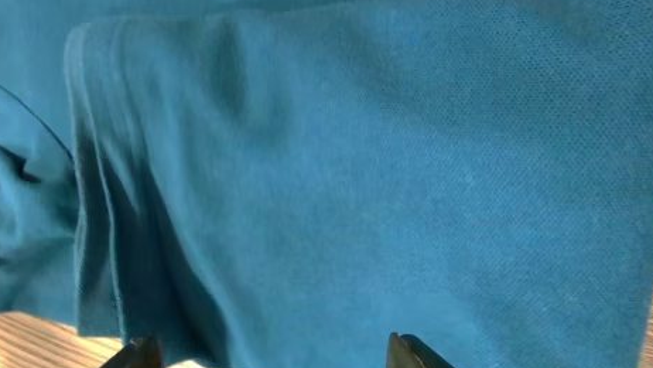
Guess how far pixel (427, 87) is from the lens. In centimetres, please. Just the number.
15.7
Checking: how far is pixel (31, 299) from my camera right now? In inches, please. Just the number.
11.2
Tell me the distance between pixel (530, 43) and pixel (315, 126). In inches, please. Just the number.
2.9
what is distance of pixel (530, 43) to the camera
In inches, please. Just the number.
5.6
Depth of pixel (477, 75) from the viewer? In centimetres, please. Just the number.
15.0
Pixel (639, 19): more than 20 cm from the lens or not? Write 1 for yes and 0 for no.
0
